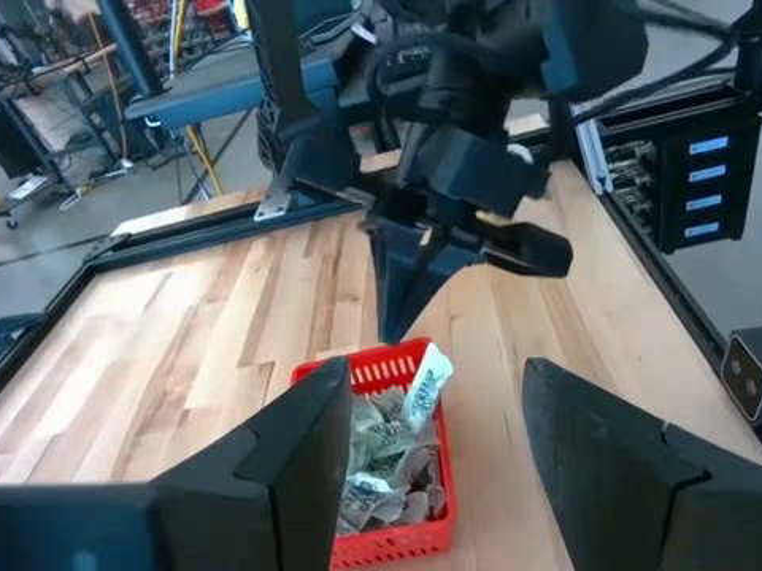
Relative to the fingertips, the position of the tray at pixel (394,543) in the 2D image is lower.
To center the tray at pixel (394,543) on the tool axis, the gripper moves 1 centimetre to the left and 18 centimetres down.
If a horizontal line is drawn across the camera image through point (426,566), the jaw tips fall above it.
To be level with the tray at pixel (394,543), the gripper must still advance 13 centimetres.
